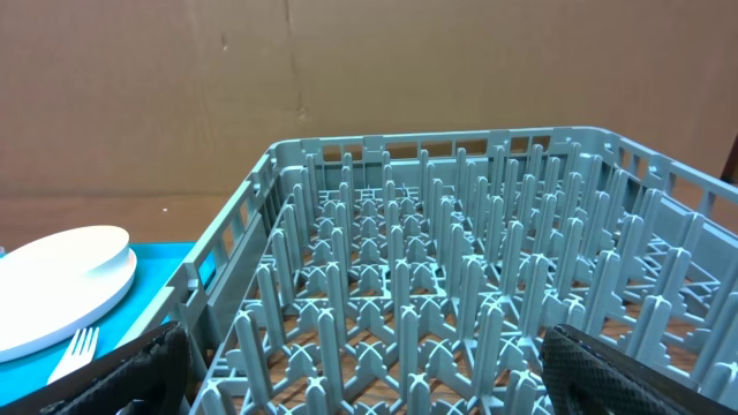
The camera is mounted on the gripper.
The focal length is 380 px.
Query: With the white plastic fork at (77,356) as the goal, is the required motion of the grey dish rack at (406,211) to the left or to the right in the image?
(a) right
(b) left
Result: (b)
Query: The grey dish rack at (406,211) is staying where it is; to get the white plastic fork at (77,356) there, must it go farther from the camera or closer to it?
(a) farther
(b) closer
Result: (a)
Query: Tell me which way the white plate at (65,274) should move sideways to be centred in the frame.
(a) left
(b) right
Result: (b)
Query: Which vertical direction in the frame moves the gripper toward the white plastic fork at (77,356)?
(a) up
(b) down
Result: (b)
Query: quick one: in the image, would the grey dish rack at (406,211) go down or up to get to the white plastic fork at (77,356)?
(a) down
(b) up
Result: (a)
